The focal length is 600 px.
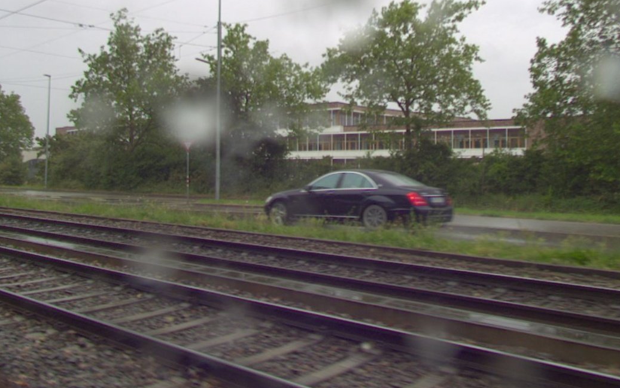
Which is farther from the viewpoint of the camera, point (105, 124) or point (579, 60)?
point (105, 124)

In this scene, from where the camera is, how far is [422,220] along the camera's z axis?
11205 millimetres

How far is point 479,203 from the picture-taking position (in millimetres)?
12774

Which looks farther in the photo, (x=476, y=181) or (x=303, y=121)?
(x=303, y=121)

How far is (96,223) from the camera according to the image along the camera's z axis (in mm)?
15922

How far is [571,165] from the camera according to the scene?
29.6 meters

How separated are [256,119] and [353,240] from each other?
29295 mm

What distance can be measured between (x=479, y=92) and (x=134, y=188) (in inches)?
1055

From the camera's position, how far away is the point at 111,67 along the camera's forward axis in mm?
44405

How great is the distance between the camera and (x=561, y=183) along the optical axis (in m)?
29.2

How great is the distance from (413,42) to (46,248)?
25.6 metres

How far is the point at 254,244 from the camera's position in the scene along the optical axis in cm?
1196

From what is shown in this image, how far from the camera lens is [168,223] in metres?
14.5

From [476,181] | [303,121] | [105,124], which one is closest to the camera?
[476,181]

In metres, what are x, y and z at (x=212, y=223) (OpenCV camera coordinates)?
(-2.23, 0.65, 13.68)

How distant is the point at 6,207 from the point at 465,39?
2538cm

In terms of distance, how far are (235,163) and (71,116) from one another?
1340 cm

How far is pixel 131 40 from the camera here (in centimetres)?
4651

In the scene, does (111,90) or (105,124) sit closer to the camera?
(111,90)

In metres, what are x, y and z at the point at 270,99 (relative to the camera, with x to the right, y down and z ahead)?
(-2.64, -6.19, 39.73)

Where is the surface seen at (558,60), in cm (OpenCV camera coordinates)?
(1259, -658, 3018)

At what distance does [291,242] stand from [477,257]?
367cm

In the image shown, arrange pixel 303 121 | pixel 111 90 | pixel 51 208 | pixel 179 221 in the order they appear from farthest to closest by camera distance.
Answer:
1. pixel 111 90
2. pixel 303 121
3. pixel 51 208
4. pixel 179 221
